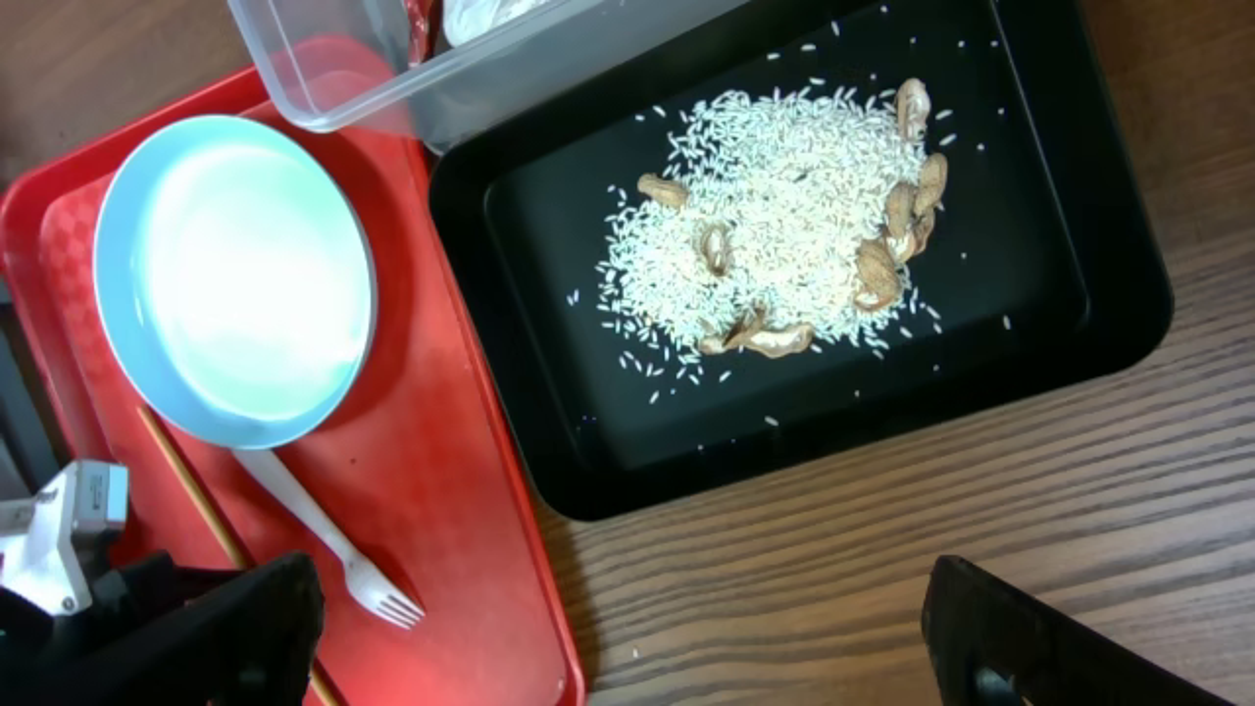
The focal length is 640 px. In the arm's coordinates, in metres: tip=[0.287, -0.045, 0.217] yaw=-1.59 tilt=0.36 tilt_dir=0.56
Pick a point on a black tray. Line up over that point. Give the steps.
Black tray: pixel (1040, 257)
Going straight down, the gripper lands at: (716, 366)
Gap right in the picture ≈ 0.138 m
Gap up in the picture ≈ 0.053 m
Picture right, in the arm's axes = (cos(yaw), sin(yaw)) = (cos(-1.59), sin(-1.59)) = (-0.019, -1.000)
Picture up, in the arm's axes = (-sin(yaw), cos(yaw)) = (1.000, -0.019)
Move = gap right × picture right + gap up × picture up = 0.138 × (-0.019, -1.000) + 0.053 × (1.000, -0.019) = (0.050, -0.139) m
Goal = tip + move = (0.287, -0.045) + (0.050, -0.139) = (0.337, -0.184) m
Distance to move = √(0.050² + (-0.139)²) = 0.148 m
Lined up before the move (within 0.02 m)? 0.148 ≥ 0.02, so no
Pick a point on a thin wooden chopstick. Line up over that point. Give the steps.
Thin wooden chopstick: pixel (189, 481)
Going straight down, the gripper lands at: (716, 366)
Gap right in the picture ≈ -0.324 m
Gap up in the picture ≈ -0.085 m
Picture right, in the arm's axes = (cos(yaw), sin(yaw)) = (cos(-1.59), sin(-1.59)) = (-0.019, -1.000)
Picture up, in the arm's axes = (-sin(yaw), cos(yaw)) = (1.000, -0.019)
Move = gap right × picture right + gap up × picture up = -0.324 × (-0.019, -1.000) + (-0.085) × (1.000, -0.019) = (-0.079, 0.326) m
Goal = tip + move = (0.287, -0.045) + (-0.079, 0.326) = (0.208, 0.281) m
Distance to move = √((-0.079)² + 0.326²) = 0.335 m
Lined up before the move (within 0.02 m)? 0.335 ≥ 0.02, so no
